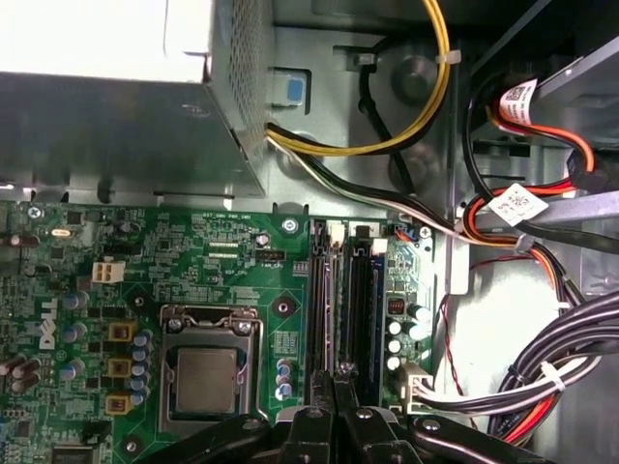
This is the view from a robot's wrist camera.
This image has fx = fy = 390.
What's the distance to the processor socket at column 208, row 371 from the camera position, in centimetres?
19.4
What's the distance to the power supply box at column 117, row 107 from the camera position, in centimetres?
7.6
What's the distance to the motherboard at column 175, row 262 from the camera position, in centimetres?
20.1
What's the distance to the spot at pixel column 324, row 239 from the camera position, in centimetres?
20.1
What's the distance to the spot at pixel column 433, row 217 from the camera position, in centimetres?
19.8
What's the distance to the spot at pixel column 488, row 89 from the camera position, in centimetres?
16.6
